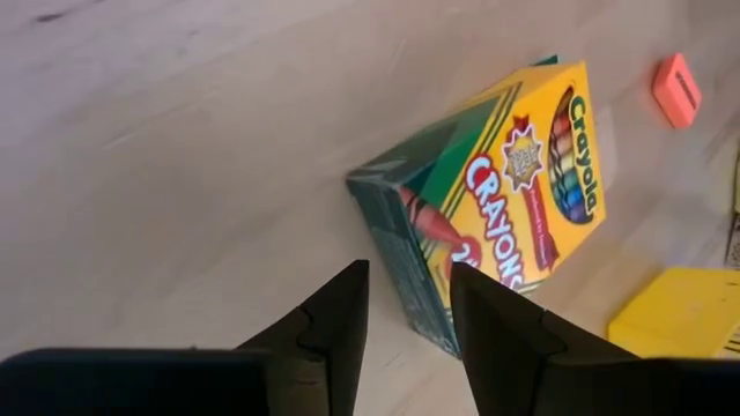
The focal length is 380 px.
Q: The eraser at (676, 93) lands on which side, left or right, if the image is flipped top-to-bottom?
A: right
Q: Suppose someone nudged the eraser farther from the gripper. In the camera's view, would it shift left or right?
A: right
